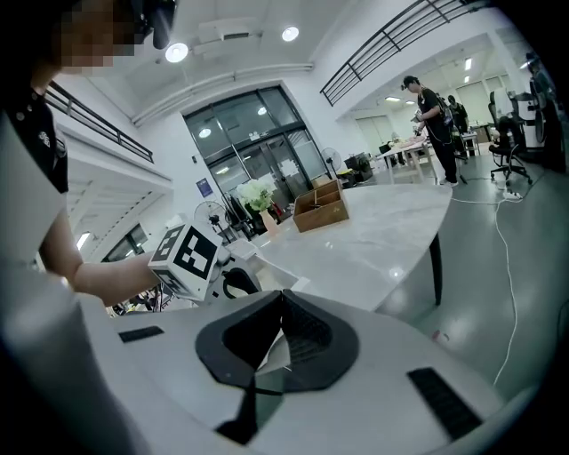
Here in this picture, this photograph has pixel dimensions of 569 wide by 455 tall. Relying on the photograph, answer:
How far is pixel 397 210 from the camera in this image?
32.2 centimetres

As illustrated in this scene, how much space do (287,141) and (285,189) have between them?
159.7cm

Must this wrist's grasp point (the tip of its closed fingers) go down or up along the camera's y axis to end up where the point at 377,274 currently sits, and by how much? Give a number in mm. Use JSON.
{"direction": "down", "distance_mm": 34}

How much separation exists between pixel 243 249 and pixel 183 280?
31.3 cm

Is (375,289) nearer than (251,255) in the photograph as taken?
Yes

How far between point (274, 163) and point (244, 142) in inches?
43.49

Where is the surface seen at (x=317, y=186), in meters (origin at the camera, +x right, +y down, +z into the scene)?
(0.983, -1.143, 3.850)

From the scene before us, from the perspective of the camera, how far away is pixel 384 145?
3785 millimetres

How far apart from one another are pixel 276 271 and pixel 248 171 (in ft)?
12.868

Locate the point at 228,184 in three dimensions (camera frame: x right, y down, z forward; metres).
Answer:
(-1.565, -1.125, 3.518)

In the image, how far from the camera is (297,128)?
396.5cm

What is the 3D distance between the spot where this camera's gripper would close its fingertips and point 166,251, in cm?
13.0

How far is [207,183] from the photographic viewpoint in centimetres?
308.5

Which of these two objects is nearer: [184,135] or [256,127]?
[184,135]

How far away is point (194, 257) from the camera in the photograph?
144 millimetres

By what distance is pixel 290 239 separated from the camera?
1.717ft

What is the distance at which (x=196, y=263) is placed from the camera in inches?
5.71

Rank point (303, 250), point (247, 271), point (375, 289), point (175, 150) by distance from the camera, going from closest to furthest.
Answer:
point (375, 289)
point (247, 271)
point (303, 250)
point (175, 150)

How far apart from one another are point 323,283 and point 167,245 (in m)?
0.262

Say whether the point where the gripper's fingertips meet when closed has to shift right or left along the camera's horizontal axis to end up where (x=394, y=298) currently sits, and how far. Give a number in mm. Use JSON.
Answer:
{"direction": "right", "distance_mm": 165}

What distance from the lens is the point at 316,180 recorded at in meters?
3.878

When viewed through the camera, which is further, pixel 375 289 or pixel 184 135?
pixel 184 135

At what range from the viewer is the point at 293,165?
4.072 meters

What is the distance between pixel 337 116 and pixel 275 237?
210.13 inches

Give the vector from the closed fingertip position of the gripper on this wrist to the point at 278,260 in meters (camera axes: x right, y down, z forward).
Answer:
(-0.012, 0.062, 0.307)

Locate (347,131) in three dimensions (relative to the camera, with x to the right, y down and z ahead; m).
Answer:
(2.266, -3.401, 4.042)

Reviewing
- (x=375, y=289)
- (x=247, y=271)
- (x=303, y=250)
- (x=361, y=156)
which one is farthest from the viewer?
(x=361, y=156)
